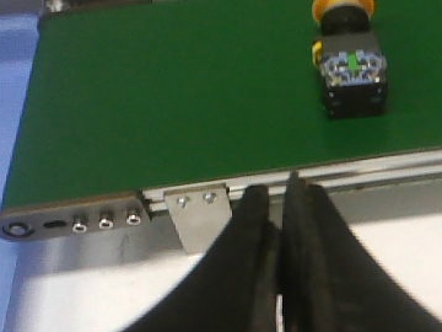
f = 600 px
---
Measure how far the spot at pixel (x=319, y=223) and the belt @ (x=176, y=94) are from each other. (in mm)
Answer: about 274 mm
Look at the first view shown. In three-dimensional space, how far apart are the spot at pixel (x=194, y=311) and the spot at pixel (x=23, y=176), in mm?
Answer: about 294 mm
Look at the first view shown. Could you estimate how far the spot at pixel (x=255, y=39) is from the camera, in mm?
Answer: about 379 mm
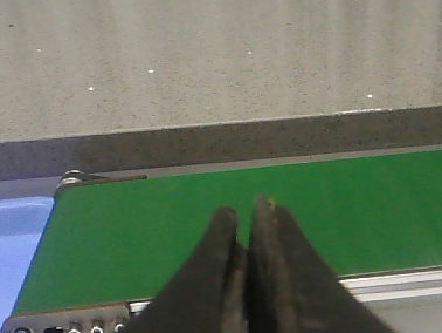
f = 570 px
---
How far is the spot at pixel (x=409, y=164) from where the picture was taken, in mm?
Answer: about 494 mm
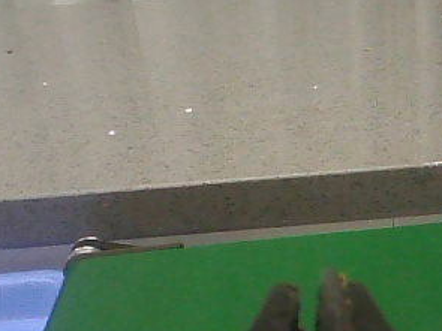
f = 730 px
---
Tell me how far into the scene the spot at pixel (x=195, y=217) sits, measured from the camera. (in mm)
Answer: about 560 mm
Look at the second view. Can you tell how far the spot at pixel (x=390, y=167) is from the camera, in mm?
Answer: about 493 mm
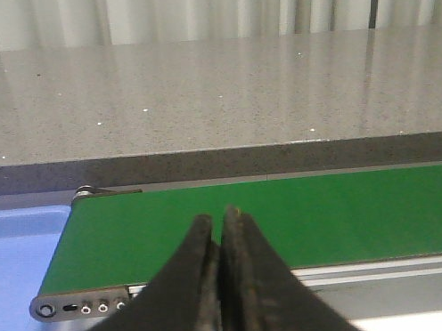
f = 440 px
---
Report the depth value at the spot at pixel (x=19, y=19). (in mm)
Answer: about 1043 mm
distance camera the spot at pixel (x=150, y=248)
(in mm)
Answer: about 420 mm
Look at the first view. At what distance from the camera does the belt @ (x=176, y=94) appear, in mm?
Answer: about 366 mm
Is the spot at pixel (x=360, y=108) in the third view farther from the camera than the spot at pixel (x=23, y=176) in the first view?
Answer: yes
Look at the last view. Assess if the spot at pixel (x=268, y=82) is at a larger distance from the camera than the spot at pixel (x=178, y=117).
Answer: yes
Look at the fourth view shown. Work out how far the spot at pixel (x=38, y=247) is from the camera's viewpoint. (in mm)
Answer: about 538 mm
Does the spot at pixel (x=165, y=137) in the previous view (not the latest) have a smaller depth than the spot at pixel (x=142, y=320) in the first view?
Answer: no
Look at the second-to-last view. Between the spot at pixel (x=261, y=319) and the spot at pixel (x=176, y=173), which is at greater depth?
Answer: the spot at pixel (x=176, y=173)
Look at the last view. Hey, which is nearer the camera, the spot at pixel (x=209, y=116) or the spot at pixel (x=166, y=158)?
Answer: the spot at pixel (x=166, y=158)
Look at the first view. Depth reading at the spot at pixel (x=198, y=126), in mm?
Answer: about 349 mm
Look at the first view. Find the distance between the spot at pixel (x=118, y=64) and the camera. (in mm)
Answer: about 387 mm
